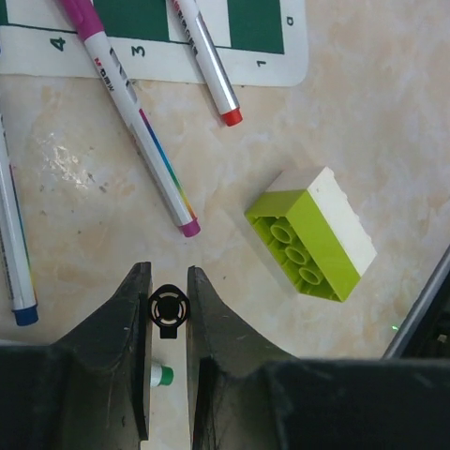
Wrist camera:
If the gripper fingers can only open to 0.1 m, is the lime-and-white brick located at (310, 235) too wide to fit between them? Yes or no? No.
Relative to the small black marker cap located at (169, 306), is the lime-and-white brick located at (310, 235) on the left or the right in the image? Right.
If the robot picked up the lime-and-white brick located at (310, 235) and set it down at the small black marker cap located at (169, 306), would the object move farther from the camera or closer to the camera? Closer.
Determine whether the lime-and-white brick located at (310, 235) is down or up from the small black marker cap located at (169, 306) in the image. Up.
